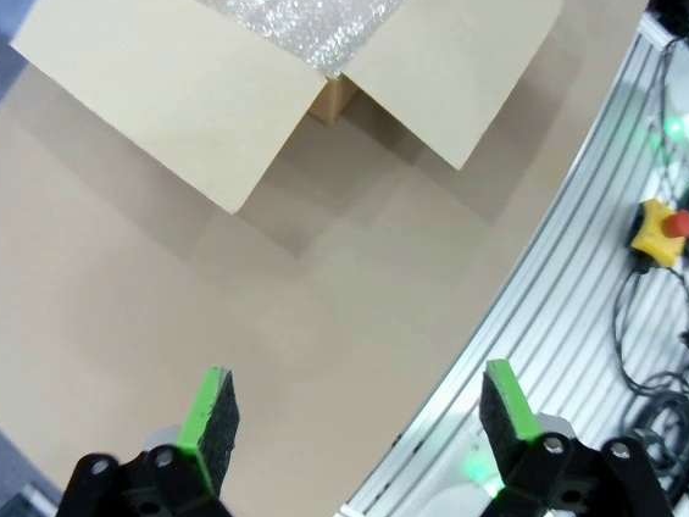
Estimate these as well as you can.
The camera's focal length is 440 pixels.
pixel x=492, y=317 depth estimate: 55.2 centimeters
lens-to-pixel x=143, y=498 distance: 8.6 centimeters
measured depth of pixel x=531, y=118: 42.6 centimeters
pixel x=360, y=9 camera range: 41.0 centimeters
